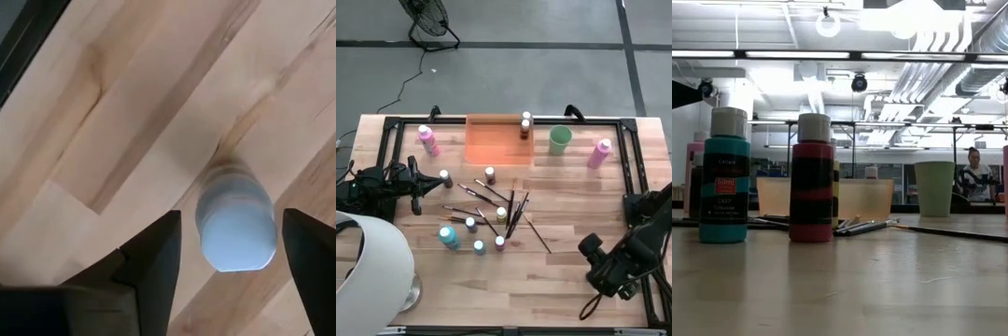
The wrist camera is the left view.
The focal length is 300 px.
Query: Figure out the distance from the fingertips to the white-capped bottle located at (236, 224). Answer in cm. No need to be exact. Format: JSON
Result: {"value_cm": 2}
